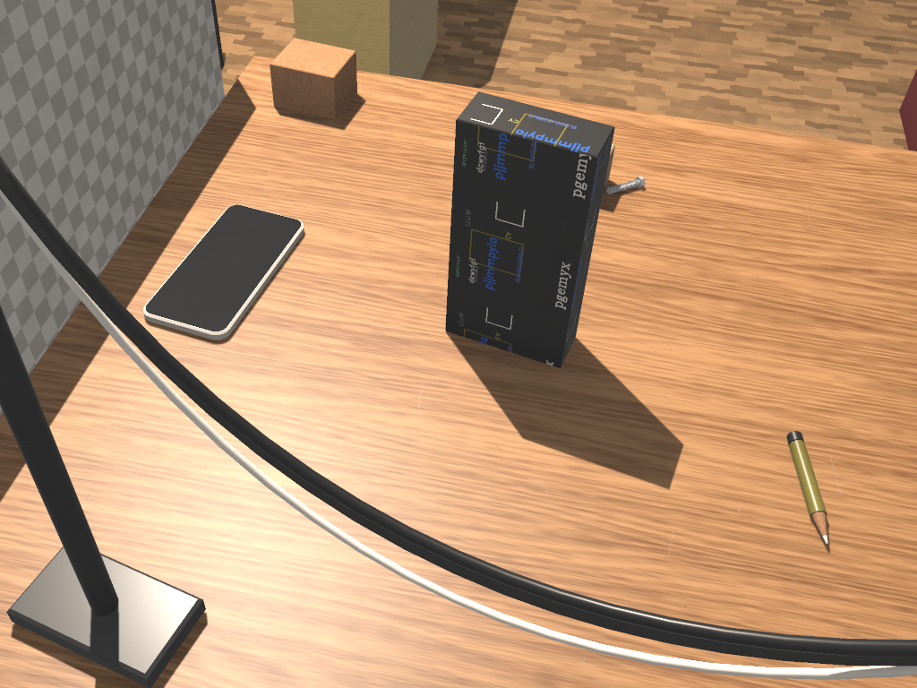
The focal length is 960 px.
At what distance from the camera does the bolt at pixel (627, 185) appear?
About 86.1 cm
Estimate the distance between the camera and the box at pixel (523, 225).
About 63.1 cm
Estimate how far pixel (82, 279) lies from the bolt at pixel (627, 185) in the physical scene.
About 61.1 cm
Depth estimate for the phone at pixel (224, 272), please.
About 75.2 cm
I'd like the distance from the camera to the pen at pixel (808, 482).
About 63.2 cm
Work out how far the box at pixel (523, 225) is from the phone at pixel (224, 272).
About 25.7 cm
